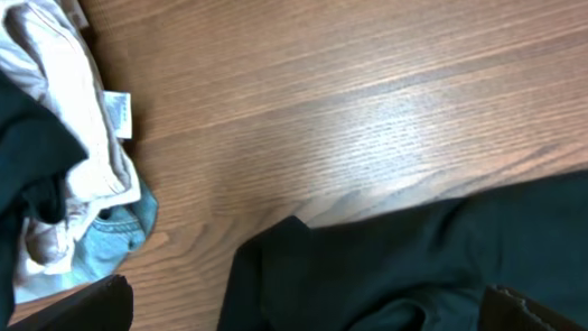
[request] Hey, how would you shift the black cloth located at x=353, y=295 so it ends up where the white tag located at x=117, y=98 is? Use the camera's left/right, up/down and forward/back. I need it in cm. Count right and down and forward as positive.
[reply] (-19.7, -17.4, -4.0)
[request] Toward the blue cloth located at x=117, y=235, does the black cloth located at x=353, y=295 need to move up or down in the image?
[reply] up
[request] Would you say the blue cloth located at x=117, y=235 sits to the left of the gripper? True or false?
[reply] True.
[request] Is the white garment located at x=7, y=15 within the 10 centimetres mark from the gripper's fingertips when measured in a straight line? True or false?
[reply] False.
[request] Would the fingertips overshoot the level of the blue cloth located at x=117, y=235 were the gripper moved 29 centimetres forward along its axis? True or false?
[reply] True.
